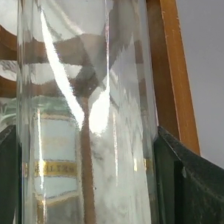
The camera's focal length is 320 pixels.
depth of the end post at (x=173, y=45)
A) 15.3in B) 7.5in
B)
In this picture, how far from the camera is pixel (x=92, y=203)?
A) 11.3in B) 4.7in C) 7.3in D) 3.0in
B)
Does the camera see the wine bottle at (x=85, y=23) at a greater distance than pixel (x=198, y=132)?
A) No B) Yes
A)
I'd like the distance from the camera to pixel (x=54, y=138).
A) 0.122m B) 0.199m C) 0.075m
A)
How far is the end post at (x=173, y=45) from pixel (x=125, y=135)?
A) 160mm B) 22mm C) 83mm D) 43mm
C)
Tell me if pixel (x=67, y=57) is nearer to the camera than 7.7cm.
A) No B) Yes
A)
